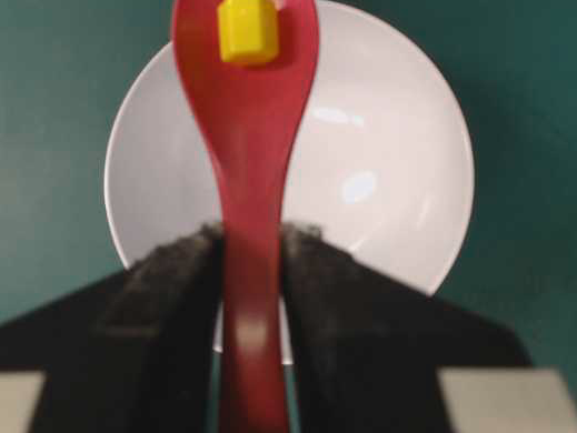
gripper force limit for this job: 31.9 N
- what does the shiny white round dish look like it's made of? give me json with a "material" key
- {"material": "ceramic"}
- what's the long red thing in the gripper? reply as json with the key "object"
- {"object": "spoon"}
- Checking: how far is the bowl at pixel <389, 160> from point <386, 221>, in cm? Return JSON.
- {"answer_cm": 2.9}
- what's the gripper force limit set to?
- 31.9 N
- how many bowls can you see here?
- there is one bowl.
